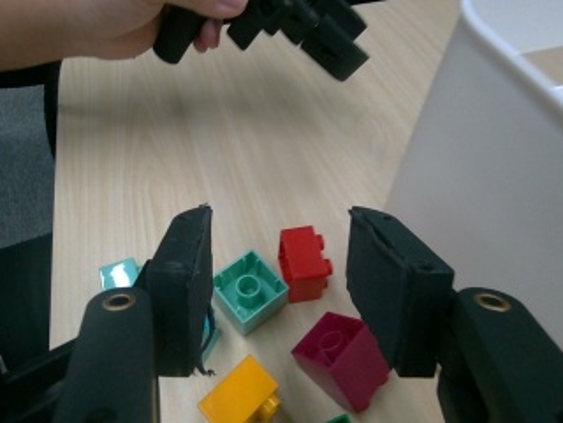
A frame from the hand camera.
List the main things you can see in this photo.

Toy bricks, black gripper fingers, a hand, a white bin, a wooden table

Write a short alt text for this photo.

Black gripper jaws reach over colourful toy bricks on a light wooden table beside a white bin.

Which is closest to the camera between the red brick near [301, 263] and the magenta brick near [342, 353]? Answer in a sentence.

The nearer to the camera, of the red brick near [301, 263] and the magenta brick near [342, 353], is the magenta brick.

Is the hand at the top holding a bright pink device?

No, the device the hand is holding is black.

